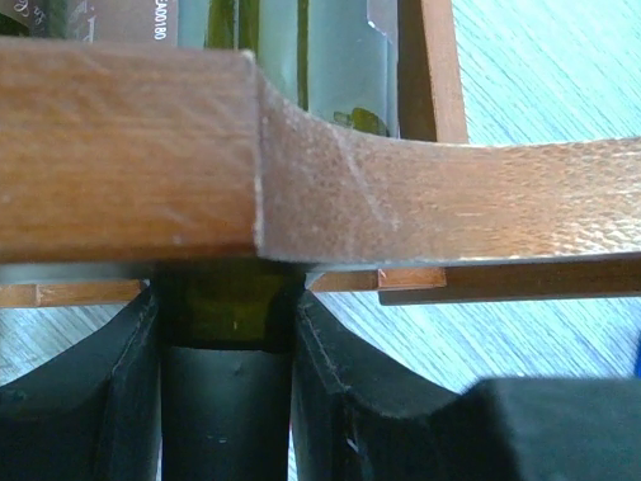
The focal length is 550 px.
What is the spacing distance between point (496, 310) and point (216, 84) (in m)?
0.209

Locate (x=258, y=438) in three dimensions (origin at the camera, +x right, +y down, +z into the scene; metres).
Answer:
(-0.012, 0.039, 0.108)

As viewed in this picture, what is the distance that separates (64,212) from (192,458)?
8.2 centimetres

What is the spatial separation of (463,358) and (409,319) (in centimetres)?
2.7

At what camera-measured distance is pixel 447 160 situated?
0.229 ft

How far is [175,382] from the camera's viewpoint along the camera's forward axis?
0.105 metres

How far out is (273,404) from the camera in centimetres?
11.0

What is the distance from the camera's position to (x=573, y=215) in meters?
0.075

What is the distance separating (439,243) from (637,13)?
0.278 meters

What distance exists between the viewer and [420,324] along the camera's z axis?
0.217m

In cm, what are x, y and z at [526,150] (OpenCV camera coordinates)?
(2.5, -1.1, 7.3)

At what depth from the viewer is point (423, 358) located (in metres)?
0.215

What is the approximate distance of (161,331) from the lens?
0.111 metres

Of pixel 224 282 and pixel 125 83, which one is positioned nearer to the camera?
pixel 125 83

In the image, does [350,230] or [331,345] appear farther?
[331,345]

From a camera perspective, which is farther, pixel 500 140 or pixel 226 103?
pixel 500 140

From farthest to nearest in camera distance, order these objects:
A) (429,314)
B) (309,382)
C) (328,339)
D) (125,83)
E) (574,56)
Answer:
(574,56) → (429,314) → (328,339) → (309,382) → (125,83)

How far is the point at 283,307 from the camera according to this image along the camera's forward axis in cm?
11.6

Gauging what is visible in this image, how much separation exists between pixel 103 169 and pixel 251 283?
2.95 inches

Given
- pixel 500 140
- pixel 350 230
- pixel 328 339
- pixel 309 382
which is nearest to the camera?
pixel 350 230

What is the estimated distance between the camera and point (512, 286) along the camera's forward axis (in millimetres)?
146

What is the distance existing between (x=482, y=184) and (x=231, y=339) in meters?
0.059

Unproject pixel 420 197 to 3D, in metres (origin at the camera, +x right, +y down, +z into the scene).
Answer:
(0.012, -0.005, 0.068)
